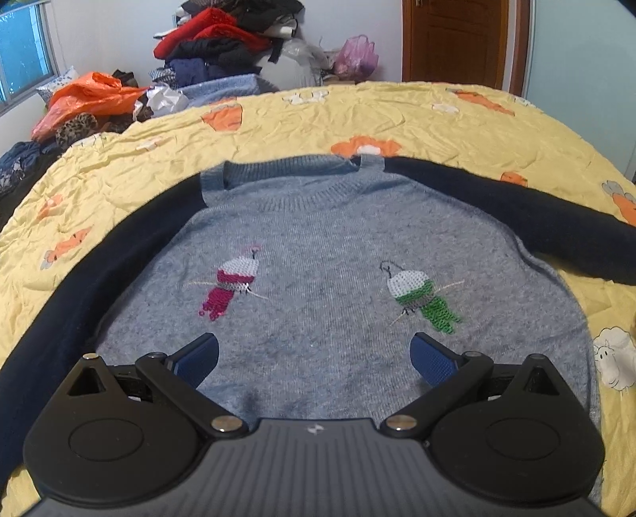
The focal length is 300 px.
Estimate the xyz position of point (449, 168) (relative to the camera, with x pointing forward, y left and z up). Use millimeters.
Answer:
(309, -157, 112)

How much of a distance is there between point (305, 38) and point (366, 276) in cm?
231.1

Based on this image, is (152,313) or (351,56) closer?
(152,313)

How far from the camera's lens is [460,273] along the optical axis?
219mm

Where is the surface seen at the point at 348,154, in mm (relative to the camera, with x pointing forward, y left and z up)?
(375, -45, 146)

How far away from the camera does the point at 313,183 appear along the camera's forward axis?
325 millimetres

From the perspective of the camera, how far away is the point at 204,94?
0.799m

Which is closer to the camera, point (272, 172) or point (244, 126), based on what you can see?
point (272, 172)

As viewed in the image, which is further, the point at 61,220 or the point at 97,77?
the point at 97,77

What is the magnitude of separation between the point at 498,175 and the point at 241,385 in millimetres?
370

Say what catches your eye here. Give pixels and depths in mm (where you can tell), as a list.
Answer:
- wooden door (453, 40): 1607 mm
- window (20, 68)
- yellow bedspread (278, 119): 488 mm
- orange bag (92, 98): 655 mm
- small grey sweater (326, 255): 248 mm

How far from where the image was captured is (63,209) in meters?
0.358

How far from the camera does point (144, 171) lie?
0.398 meters

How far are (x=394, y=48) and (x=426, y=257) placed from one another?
231.8 centimetres

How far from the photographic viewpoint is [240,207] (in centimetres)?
28.8

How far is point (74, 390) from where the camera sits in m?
0.063

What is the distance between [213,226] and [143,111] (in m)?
0.749

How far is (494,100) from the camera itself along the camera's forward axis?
55.1 cm
